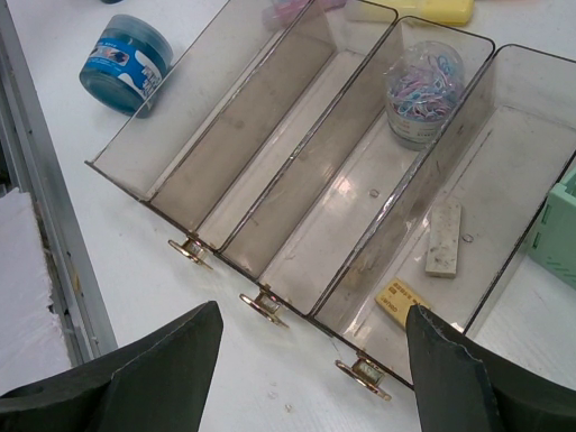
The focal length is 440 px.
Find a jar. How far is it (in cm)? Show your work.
Pixel: (130, 58)
Opposite edges: (107, 105), (148, 25)
Apparent size = sqrt((148 - 107)**2 + (105 - 25)**2) = 90 px
Physical size ~ 8.7 cm
Depth = focal length * physical size / apparent size = 440 * 8.7 / 90 = 42.5 cm
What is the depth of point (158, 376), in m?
0.098
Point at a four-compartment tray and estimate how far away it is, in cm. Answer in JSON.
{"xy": [267, 153], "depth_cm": 38.8}
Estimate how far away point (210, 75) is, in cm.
40.2
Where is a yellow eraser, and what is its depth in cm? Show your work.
Pixel: (396, 299)
Opposite edges: (391, 314), (413, 291)
Apparent size = sqrt((413 - 391)**2 + (314 - 291)**2) = 32 px
Physical size ~ 2.2 cm
Depth = focal length * physical size / apparent size = 440 * 2.2 / 32 = 30.3 cm
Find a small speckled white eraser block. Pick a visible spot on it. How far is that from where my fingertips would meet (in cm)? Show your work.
Where the fingertips would meet: at (312, 316), depth ~ 14.9 cm
Small speckled white eraser block: at (441, 255), depth ~ 29.9 cm
Forward = object depth - fingertip depth = 29.9 - 14.9 = 15.0 cm
Right of the fingertips ~ 8.1 cm
Down from the fingertips ~ -2.5 cm
Distance = sqrt(forward**2 + right**2 + down**2) = sqrt(15.0**2 + 8.1**2 + (-2.5)**2) = 17.2 cm
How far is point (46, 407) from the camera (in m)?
0.063
